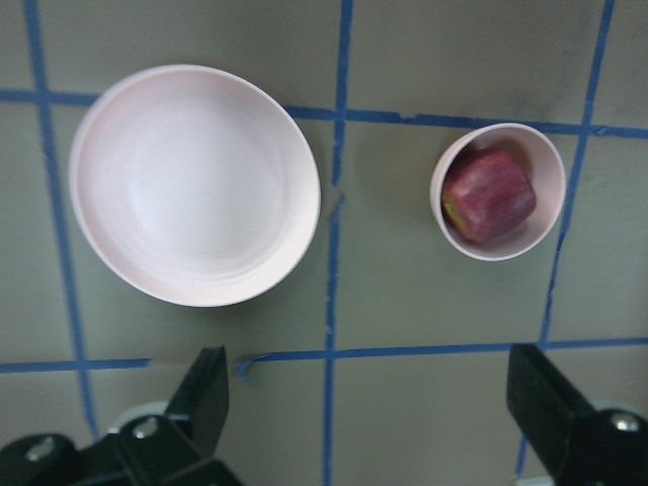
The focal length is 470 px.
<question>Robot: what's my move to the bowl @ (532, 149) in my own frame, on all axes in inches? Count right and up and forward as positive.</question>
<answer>(6.0, 2.5, 10.5)</answer>
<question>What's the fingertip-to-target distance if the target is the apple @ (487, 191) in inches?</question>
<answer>10.4</answer>
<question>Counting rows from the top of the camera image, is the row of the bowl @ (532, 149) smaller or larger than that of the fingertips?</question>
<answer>smaller</answer>
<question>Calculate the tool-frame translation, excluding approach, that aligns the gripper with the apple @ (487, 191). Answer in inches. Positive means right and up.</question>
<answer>(4.3, 1.2)</answer>
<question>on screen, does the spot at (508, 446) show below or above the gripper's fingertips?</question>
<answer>below</answer>
